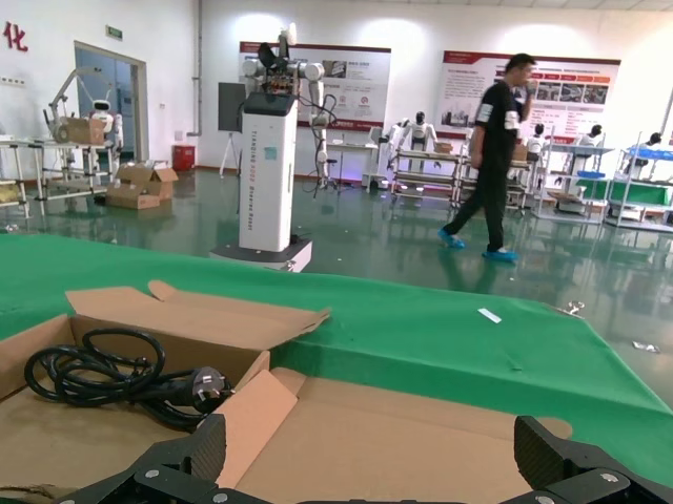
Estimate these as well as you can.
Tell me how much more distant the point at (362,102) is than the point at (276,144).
Approximately 3.83m
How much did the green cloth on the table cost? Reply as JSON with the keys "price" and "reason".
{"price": null, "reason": "The photo can't show what the cloth cost."}
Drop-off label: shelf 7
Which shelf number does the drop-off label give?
Shelf 7
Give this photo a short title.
Robot workshop with green floor
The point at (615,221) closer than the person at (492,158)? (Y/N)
N
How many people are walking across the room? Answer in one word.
One
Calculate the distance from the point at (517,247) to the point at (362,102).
Approximately 3.40m
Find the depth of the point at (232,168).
Approximately 6.87m
